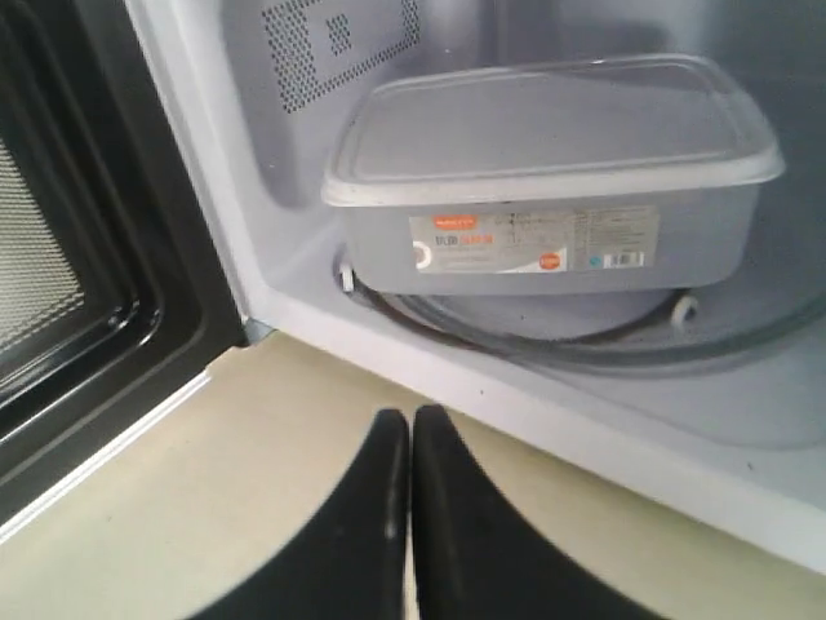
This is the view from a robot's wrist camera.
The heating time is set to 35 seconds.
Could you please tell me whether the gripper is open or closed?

Closed

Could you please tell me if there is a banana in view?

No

How far does the white plastic container near [542, 144] lie from the point of view of this shot, in metres?

Depth: 0.275 m.

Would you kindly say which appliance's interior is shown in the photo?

A microwave oven

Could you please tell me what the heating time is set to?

The heating time is set to 35 seconds.

I'd like to know the width of the white plastic container near [542, 144]. [metres]

I'd estimate 0.182 m.

